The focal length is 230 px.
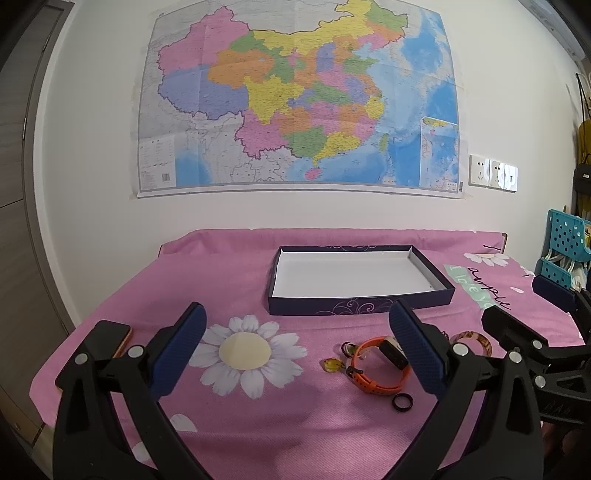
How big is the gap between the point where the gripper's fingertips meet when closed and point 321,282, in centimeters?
27.5

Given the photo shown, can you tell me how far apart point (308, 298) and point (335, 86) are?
0.473 meters

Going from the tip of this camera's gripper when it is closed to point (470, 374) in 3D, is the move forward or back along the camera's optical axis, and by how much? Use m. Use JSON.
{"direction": "back", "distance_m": 0.083}

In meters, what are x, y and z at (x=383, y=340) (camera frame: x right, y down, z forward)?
(0.096, 0.113, 0.222)

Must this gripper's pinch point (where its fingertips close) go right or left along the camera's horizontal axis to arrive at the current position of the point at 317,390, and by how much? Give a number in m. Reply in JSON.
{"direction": "right", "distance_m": 0.021}

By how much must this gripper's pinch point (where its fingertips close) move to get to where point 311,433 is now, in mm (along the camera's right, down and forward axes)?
(13, 136, 14)

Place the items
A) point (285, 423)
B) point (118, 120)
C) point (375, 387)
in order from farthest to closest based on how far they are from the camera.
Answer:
point (118, 120)
point (375, 387)
point (285, 423)

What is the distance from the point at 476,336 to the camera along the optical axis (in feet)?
0.738

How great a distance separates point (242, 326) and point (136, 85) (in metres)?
0.731

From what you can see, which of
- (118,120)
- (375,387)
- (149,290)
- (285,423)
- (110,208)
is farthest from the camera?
(110,208)

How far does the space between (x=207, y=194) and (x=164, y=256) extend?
0.194 metres

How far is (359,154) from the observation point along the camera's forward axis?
50.5cm

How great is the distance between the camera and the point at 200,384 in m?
0.189

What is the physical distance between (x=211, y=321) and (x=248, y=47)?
0.618 metres

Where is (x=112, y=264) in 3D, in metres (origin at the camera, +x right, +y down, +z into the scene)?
(-0.675, 0.095, 0.627)

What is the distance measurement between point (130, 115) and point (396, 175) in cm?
78.2

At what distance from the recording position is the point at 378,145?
49.5 cm

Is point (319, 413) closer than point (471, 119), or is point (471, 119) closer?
point (319, 413)

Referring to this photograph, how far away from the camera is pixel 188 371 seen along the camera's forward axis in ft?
0.668

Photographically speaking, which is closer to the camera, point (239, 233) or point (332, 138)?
point (332, 138)

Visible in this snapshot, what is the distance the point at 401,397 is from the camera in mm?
171

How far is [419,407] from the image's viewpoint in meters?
0.154

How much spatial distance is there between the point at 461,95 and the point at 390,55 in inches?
9.37

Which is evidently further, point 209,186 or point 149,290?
point 209,186

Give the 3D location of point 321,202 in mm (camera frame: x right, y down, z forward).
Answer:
(58, -87, 548)

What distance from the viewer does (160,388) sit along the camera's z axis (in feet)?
0.185

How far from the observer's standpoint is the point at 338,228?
0.566 meters
